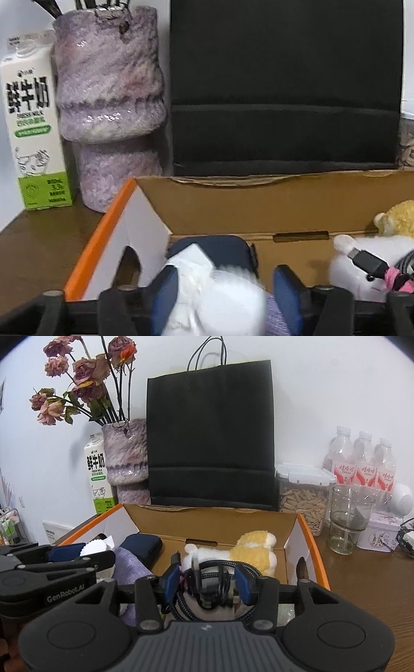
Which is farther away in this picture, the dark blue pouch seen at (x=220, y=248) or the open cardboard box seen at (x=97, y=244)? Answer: the dark blue pouch
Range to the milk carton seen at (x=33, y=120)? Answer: ~38.7 cm
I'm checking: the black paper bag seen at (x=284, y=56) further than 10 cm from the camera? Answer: yes
